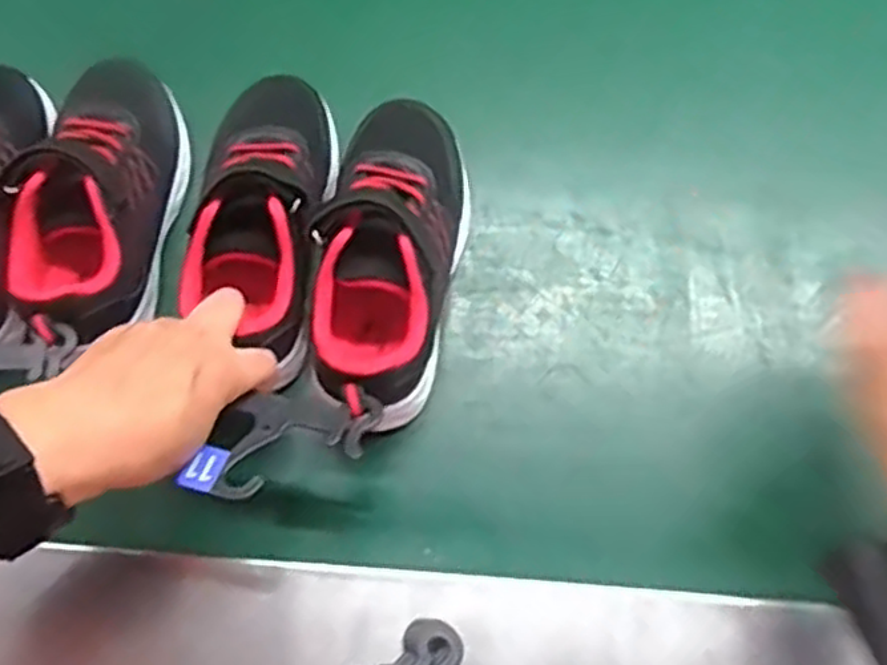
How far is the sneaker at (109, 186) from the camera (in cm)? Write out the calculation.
Edges: (130, 59), (49, 345)
Actual size across the view ≈ 17.3 cm
Size in pixels = √((130 - 49)² + (345 - 59)²) = 297 px
Focal length ≈ 860 px
Depth = focal length · actual size / size in pixels = 860 · 17.3 / 297 = 50.1 cm
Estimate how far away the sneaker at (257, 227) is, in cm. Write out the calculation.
Edges: (289, 76), (239, 345)
Actual size across the view ≈ 15.7 cm
Size in pixels = √((289 - 239)² + (345 - 76)²) = 274 px
Depth = focal length · actual size / size in pixels = 860 · 15.7 / 274 = 49.3 cm
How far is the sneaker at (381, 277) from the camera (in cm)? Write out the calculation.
Edges: (426, 106), (348, 454)
Actual size across the view ≈ 20.0 cm
Size in pixels = √((426 - 348)² + (454 - 106)²) = 357 px
Depth = focal length · actual size / size in pixels = 860 · 20.0 / 357 = 48.2 cm
